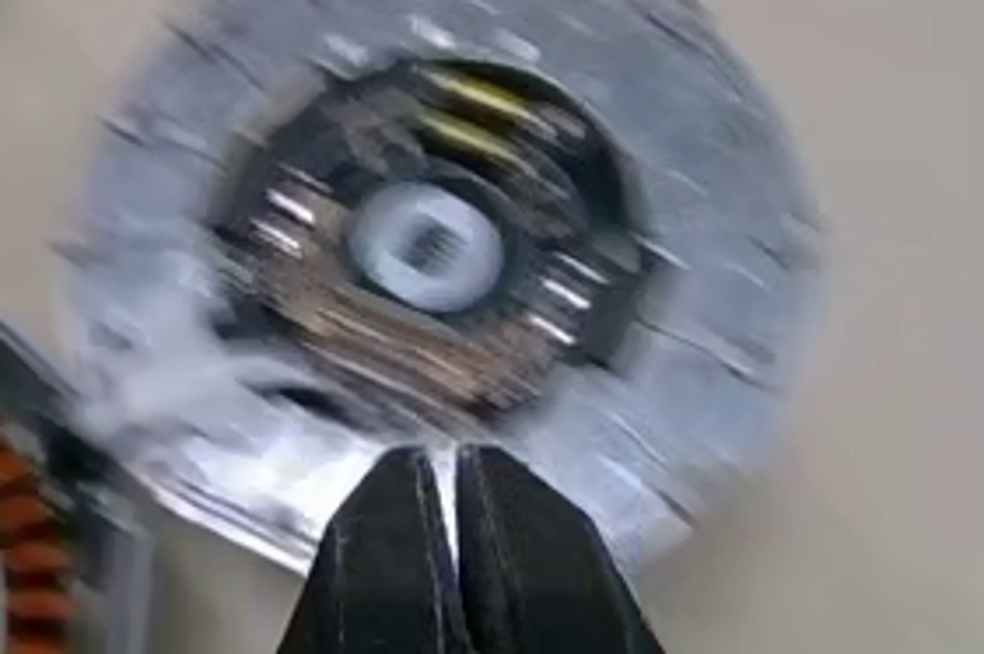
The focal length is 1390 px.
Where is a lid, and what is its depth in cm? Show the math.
Position in the image: (442, 243)
Endpoints: (67, 247), (816, 240)
Size in pixels = √((816 - 67)² + (247 - 240)²) = 749 px
Physical size ≈ 8.9 cm
Depth = focal length × physical size / size in pixels = 1390 × 8.9 / 749 = 16.5 cm
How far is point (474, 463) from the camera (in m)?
0.090
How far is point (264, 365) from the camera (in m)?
0.159
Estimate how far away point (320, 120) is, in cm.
17.6
